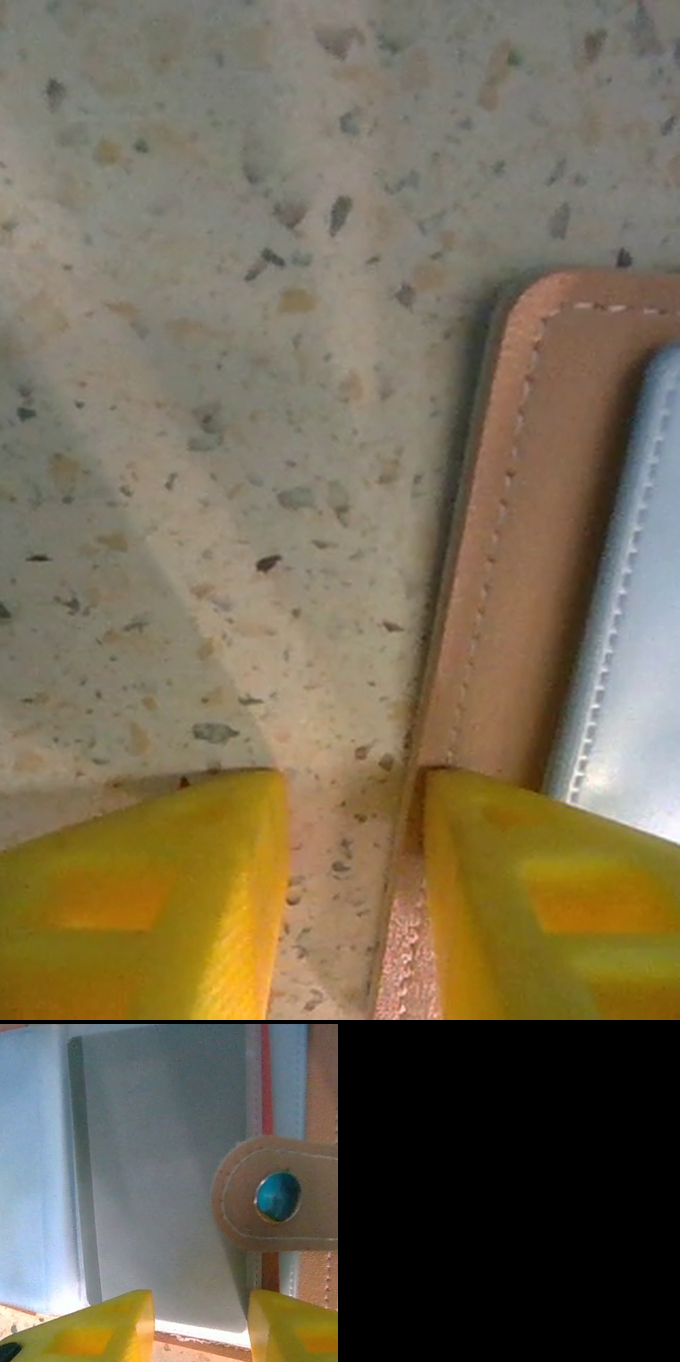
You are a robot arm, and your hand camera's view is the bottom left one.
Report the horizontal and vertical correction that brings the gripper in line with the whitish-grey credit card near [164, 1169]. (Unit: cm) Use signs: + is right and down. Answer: [-1.1, -3.2]
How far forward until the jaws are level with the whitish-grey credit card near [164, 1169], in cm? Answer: 2.2
